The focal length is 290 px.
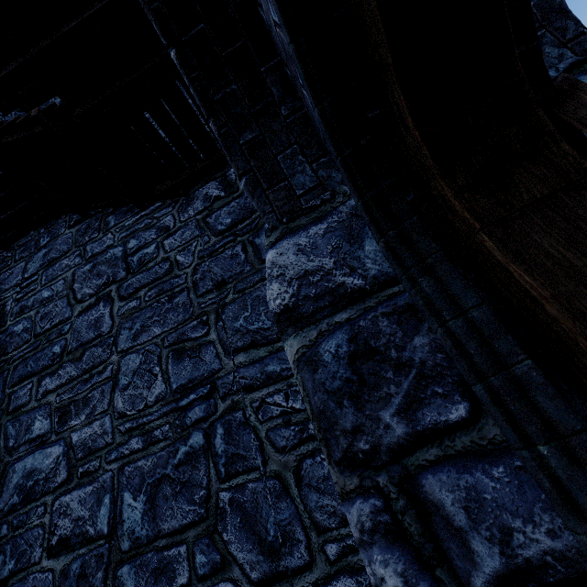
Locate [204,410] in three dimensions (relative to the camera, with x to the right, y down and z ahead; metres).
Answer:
(-0.98, 1.28, 3.22)

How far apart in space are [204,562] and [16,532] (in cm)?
251

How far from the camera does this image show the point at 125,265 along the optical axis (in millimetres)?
4672

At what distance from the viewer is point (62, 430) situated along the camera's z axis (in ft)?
12.2

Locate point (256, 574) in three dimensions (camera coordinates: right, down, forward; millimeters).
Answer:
(-311, 2355, 2459)

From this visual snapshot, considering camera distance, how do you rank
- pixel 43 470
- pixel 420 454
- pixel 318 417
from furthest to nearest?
pixel 43 470 > pixel 318 417 > pixel 420 454

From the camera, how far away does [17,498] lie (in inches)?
139

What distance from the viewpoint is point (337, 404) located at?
4.23 ft

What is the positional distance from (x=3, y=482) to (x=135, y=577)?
2.39 metres

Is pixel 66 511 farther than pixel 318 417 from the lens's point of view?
Yes

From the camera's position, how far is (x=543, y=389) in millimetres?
747

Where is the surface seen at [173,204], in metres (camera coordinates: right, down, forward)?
(-2.00, -1.50, 4.91)

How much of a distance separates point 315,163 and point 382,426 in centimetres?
153

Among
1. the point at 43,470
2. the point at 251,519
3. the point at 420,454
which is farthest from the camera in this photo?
the point at 43,470

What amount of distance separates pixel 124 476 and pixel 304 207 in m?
3.47

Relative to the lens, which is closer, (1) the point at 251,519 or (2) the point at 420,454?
(2) the point at 420,454

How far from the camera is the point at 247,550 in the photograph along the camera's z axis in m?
2.55

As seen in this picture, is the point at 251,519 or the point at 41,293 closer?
the point at 251,519

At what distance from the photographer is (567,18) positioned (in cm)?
167

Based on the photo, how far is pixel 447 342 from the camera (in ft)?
3.01

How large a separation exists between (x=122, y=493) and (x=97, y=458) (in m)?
0.57

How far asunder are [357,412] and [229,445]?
221cm

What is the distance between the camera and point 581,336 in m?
0.68
